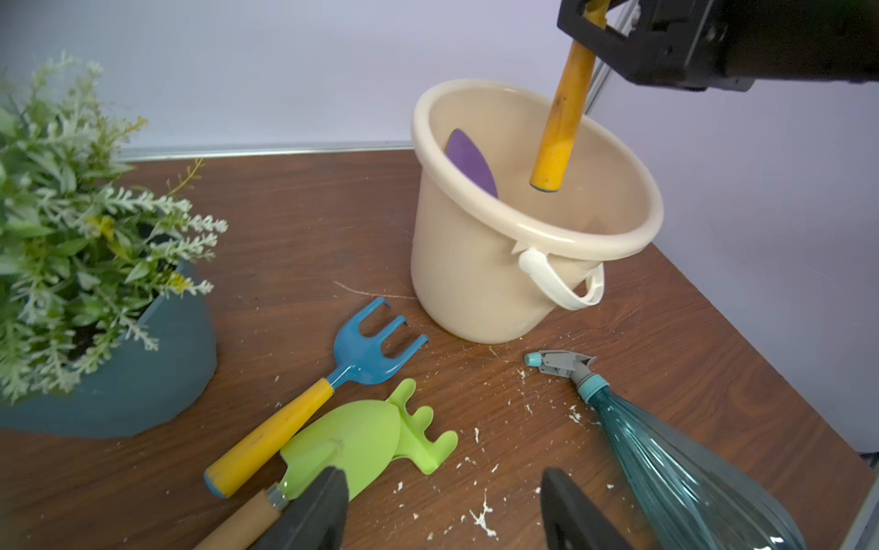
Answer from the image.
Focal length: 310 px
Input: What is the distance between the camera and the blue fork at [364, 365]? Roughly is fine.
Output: 293mm
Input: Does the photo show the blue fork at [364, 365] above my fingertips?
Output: Yes
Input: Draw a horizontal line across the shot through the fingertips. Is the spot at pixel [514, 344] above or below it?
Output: Above
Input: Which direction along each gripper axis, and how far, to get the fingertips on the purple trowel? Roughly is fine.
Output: 23mm to the right, 68mm up, 279mm forward
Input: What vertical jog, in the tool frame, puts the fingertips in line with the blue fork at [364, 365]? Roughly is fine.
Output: 100mm down
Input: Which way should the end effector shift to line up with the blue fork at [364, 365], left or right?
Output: Left
